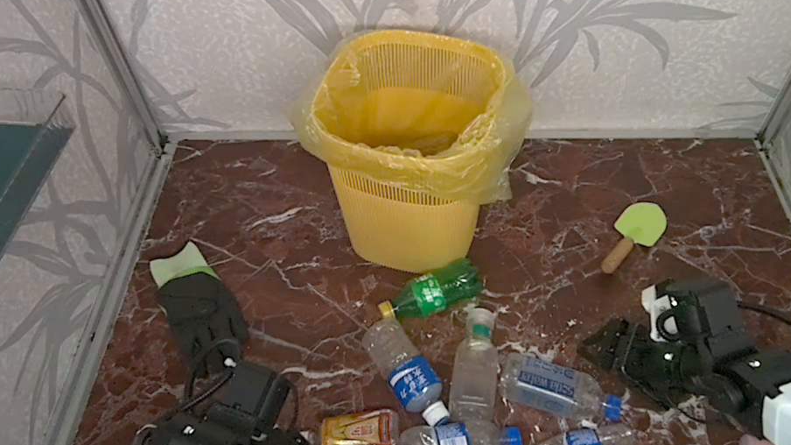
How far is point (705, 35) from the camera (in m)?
1.125
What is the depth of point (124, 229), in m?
1.164
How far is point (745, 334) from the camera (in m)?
0.670
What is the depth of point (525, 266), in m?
1.056
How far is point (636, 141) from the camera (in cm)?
125.6
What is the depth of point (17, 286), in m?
0.886
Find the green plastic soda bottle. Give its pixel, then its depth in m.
(458, 282), 0.973 m
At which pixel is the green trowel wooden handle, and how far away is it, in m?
(645, 222), 1.107 m
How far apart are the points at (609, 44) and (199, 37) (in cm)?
71.5
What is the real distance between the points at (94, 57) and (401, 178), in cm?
62.6
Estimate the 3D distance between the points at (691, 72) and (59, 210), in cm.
109.4
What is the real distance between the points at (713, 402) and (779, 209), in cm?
63.1
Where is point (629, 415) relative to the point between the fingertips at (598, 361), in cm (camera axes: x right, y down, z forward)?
5.3, 8.5, 3.6
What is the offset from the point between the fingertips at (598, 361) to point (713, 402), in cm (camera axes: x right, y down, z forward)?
5.9, -1.6, -21.9
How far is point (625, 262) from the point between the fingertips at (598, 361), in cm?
24.0
